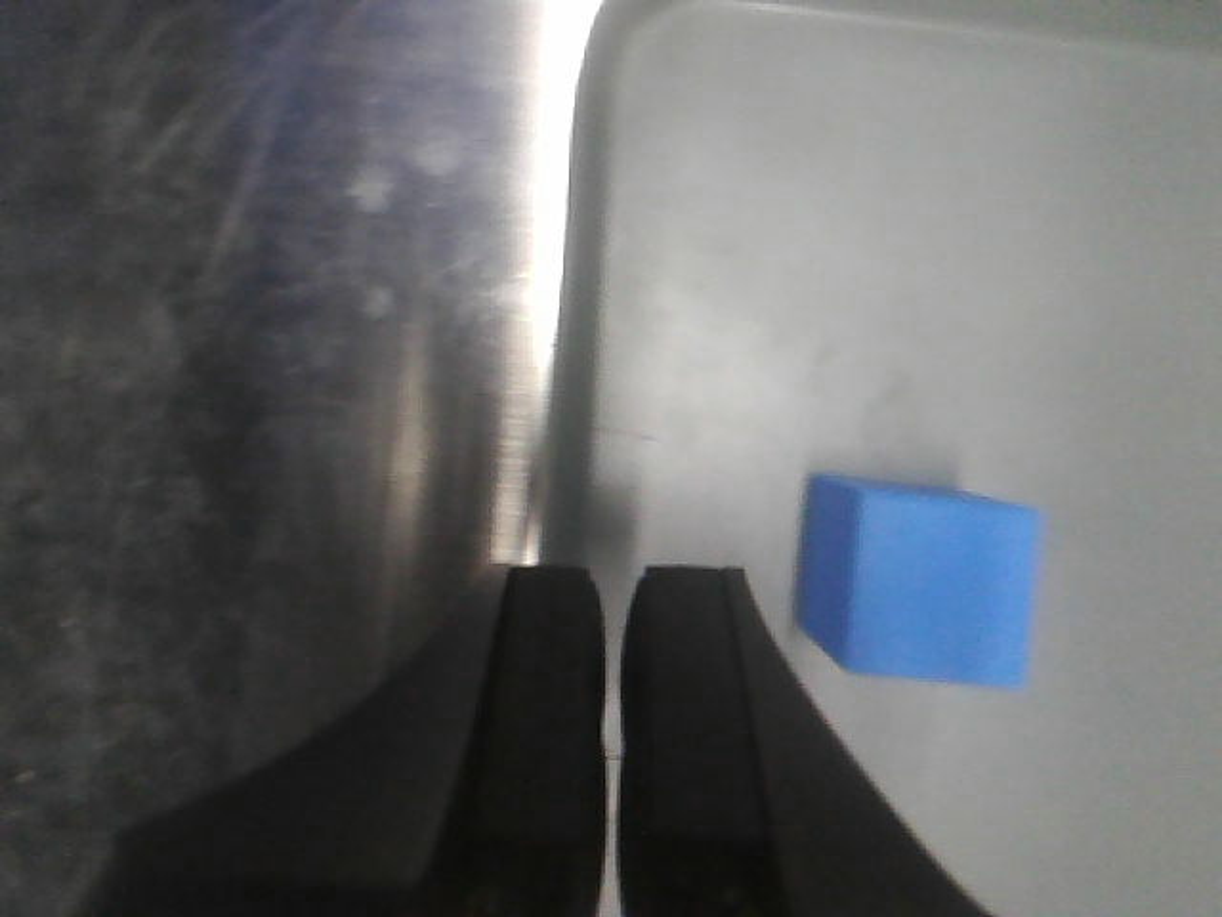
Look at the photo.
To fit around the small bright blue plain cube seen at (x=919, y=574), the fingers should spread four centimetres.
From where the picture was taken, the small bright blue plain cube seen at (x=919, y=574) is about seventeen centimetres away.
